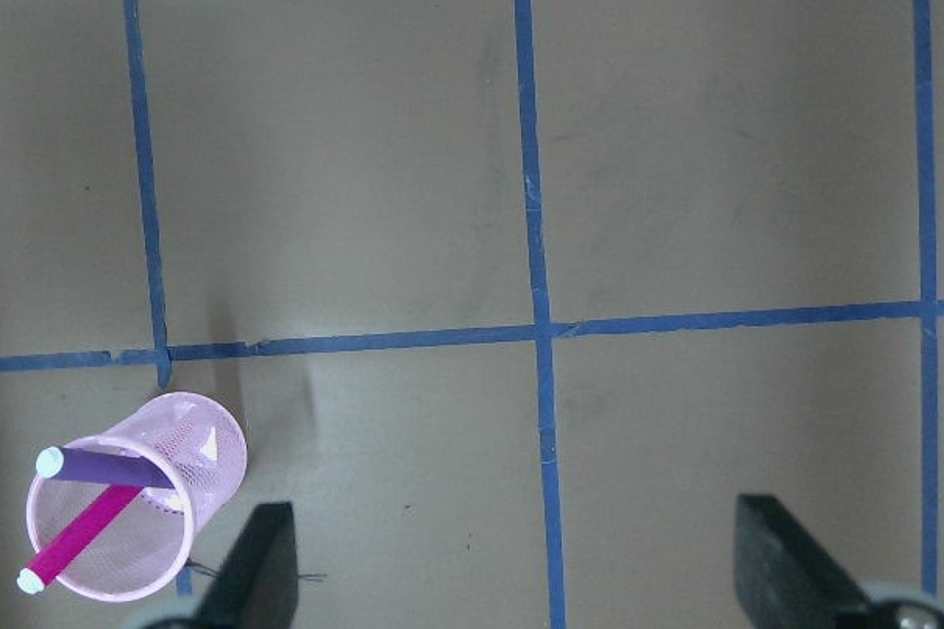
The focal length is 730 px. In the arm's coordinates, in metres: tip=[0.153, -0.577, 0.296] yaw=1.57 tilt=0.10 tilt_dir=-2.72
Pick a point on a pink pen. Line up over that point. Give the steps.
Pink pen: pixel (50, 562)
Where the gripper would land: (499, 340)
Error right in the picture ≈ -0.221 m
Error up in the picture ≈ -0.090 m
Picture right, in the arm's axes = (cos(yaw), sin(yaw)) = (cos(1.57), sin(1.57)) = (0.001, 1.000)
Picture up, in the arm's axes = (-sin(yaw), cos(yaw)) = (-1.000, 0.001)
Move = error right × picture right + error up × picture up = -0.221 × (0.001, 1.000) + (-0.090) × (-1.000, 0.001) = (0.090, -0.221) m
New position = tip + move = (0.153, -0.577) + (0.090, -0.221) = (0.243, -0.798) m
Length of the move = √(0.090² + (-0.221)²) = 0.239 m
Already lined up (within 0.02 m)? 0.239 ≥ 0.02, so no
